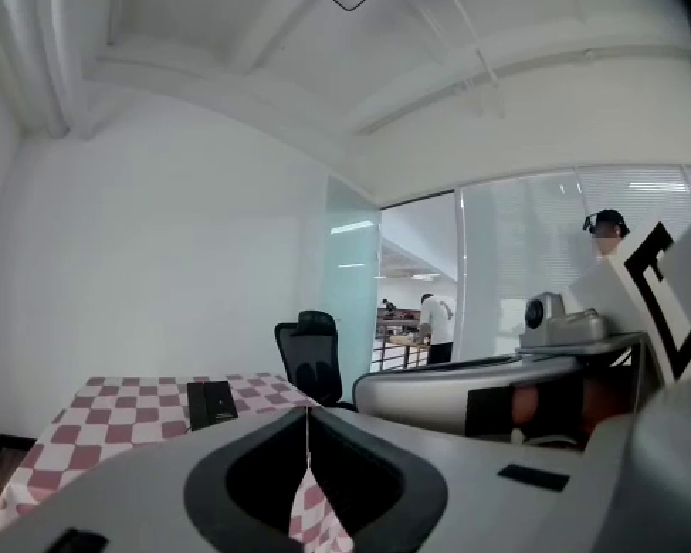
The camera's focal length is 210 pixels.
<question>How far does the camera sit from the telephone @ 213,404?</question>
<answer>1.3ft</answer>
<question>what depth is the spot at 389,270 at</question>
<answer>12.0ft</answer>
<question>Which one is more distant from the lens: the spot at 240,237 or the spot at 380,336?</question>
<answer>the spot at 380,336</answer>
